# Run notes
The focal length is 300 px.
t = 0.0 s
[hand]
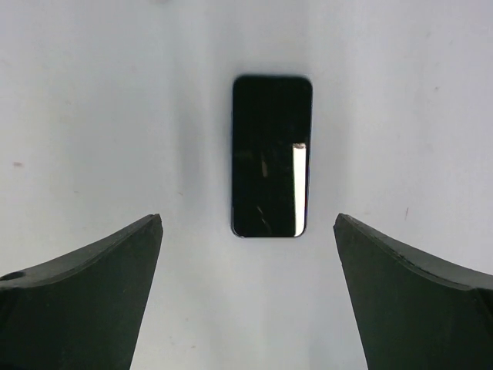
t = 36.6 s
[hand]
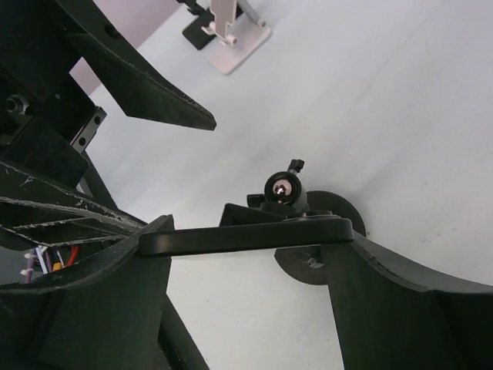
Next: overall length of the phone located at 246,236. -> About 75 mm.
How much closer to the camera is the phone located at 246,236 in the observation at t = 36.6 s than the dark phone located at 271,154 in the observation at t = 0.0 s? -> 163 mm.
